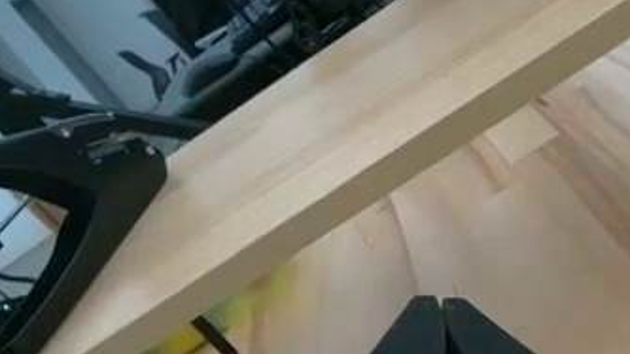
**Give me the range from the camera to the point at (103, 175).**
30.4 centimetres

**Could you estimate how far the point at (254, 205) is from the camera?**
23.3 centimetres

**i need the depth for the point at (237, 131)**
34.2 centimetres

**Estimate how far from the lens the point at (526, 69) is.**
18.6 centimetres

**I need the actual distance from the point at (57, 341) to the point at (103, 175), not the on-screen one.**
8.8 centimetres

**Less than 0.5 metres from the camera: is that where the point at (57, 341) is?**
yes

